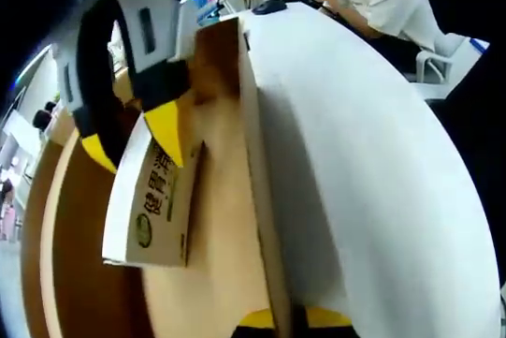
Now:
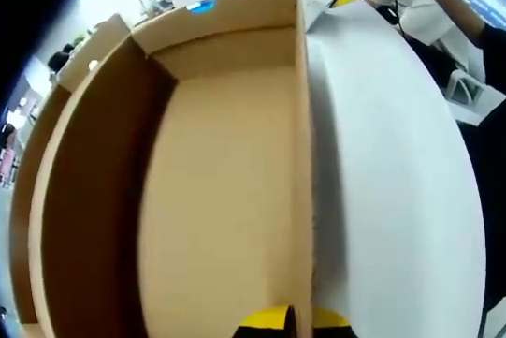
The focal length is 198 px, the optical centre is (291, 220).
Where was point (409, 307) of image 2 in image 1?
[412, 290]
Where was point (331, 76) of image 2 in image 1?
[290, 88]
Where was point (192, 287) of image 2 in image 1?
[193, 306]
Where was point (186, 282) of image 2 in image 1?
[188, 302]
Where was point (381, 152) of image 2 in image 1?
[348, 145]
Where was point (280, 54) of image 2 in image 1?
[239, 80]
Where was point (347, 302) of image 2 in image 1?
[343, 297]
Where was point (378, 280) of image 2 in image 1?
[371, 268]
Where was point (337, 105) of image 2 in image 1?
[299, 113]
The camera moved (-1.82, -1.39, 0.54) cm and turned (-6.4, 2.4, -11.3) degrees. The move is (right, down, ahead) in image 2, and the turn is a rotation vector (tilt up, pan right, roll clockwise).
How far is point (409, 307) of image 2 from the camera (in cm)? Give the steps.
Match in image 1: (412, 290)
Lens distortion: too large to triangulate
Estimated depth ≈ 12.5 cm
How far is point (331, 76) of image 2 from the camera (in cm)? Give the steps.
Match in image 1: (290, 88)
Lens distortion: too large to triangulate
Estimated depth ≈ 15.4 cm
